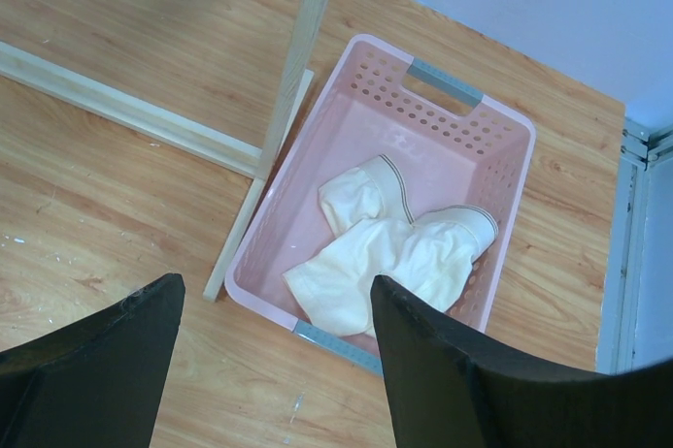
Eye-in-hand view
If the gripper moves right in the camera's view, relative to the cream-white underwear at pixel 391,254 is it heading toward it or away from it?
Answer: Toward it
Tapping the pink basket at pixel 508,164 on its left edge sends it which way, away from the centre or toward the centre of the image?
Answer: Away from the centre
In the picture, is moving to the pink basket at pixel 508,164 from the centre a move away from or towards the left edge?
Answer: Away from
